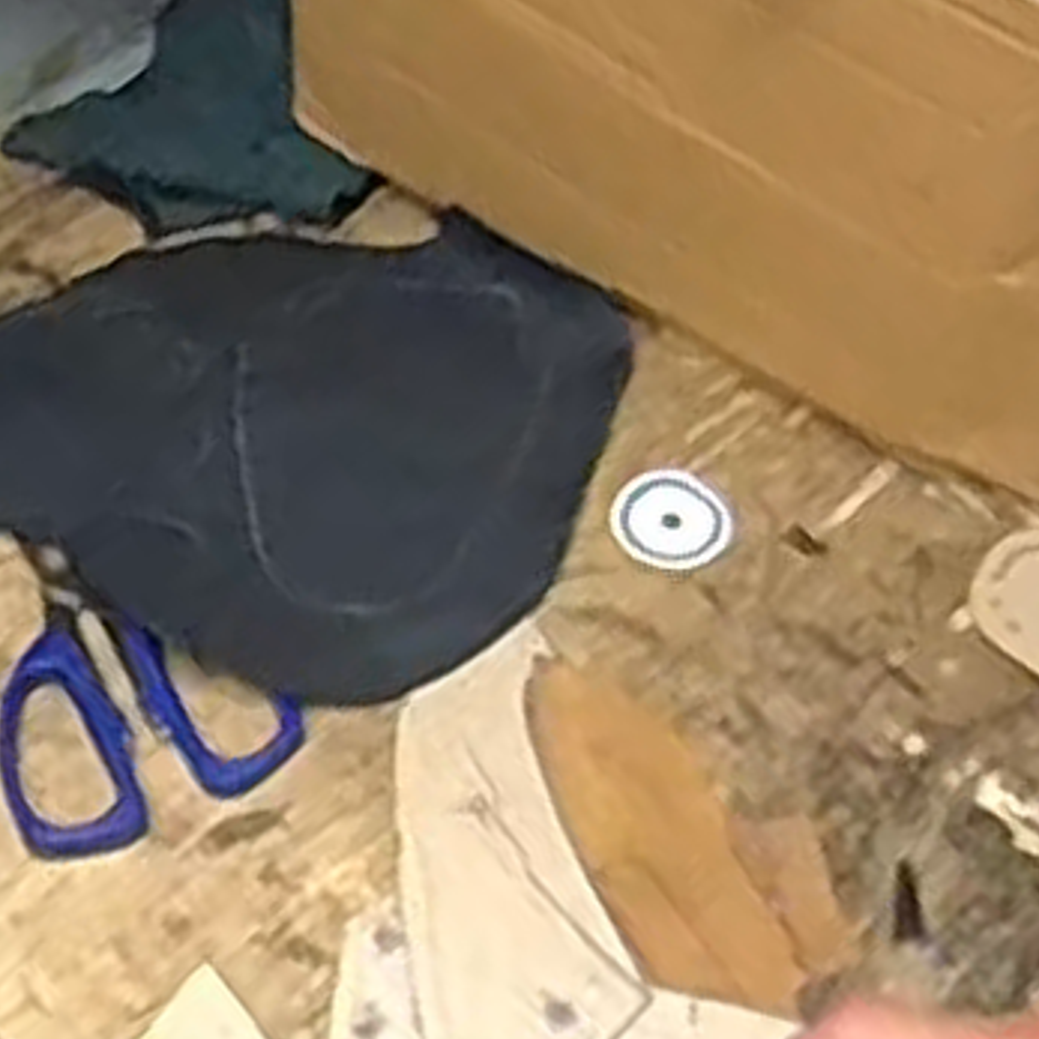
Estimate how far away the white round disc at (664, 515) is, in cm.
67.1
